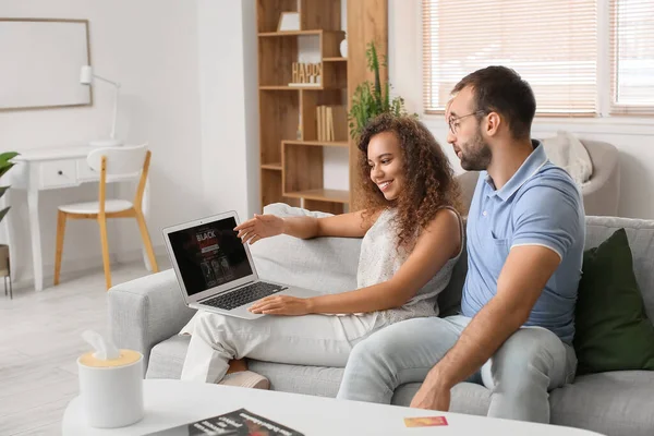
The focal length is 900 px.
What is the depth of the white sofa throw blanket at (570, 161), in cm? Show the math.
Opposite edges: (543, 138), (589, 179)
Real size ≈ 31.6 cm
Size in pixels = sqrt((589 - 543)^2 + (179 - 138)^2) = 62 px
Distance from the camera = focal length * real size / size in pixels = 900 * 31.6 / 62 = 458.7 cm
